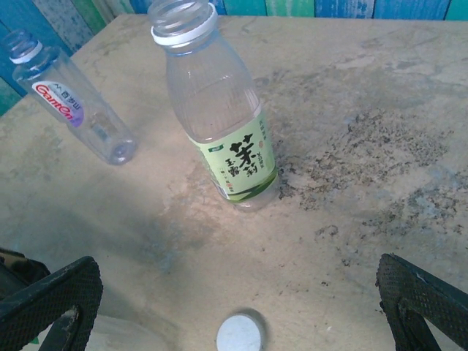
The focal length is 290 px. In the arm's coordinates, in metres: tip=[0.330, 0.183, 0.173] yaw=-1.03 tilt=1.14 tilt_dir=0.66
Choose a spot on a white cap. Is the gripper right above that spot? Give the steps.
White cap: at (239, 334)
Going straight down, the gripper lands at: (293, 337)
Offset right in the picture ≈ -0.041 m
Offset up in the picture ≈ 0.001 m
Picture right, in the arm's axes = (cos(yaw), sin(yaw)) = (cos(-1.03), sin(-1.03)) = (0.515, -0.857)
Picture up, in the arm's axes = (-sin(yaw), cos(yaw)) = (0.857, 0.515)
Move = offset right × picture right + offset up × picture up = -0.041 × (0.515, -0.857) + 0.001 × (0.857, 0.515) = (-0.020, 0.036) m
New position = tip + move = (0.330, 0.183) + (-0.020, 0.036) = (0.310, 0.219) m
Distance to move = √((-0.020)² + 0.036²) = 0.041 m
Lined up (within 0.02 m)? 0.041 ≥ 0.02, so no
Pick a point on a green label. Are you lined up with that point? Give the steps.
Green label: at (239, 160)
Going straight down, the gripper lands at: (293, 337)
Offset right in the picture ≈ -0.020 m
Offset up in the picture ≈ 0.115 m
Picture right, in the arm's axes = (cos(yaw), sin(yaw)) = (cos(-1.03), sin(-1.03)) = (0.515, -0.857)
Picture up, in the arm's axes = (-sin(yaw), cos(yaw)) = (0.857, 0.515)
Move = offset right × picture right + offset up × picture up = -0.020 × (0.515, -0.857) + 0.115 × (0.857, 0.515) = (0.088, 0.076) m
New position = tip + move = (0.330, 0.183) + (0.088, 0.076) = (0.418, 0.259) m
Distance to move = √(0.088² + 0.076²) = 0.116 m
Lined up (within 0.02 m)? 0.116 ≥ 0.02, so no
